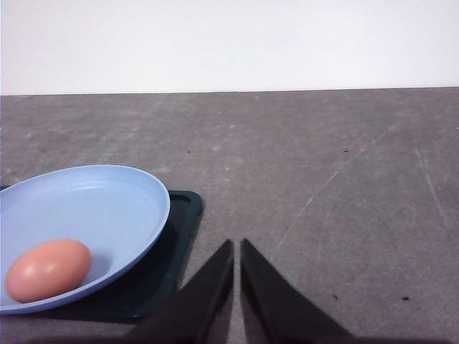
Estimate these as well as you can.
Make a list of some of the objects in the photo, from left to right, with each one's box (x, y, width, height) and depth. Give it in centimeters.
1. light blue plate: [0, 166, 170, 148]; 34.3 cm
2. black tray: [27, 191, 176, 132]; 26.1 cm

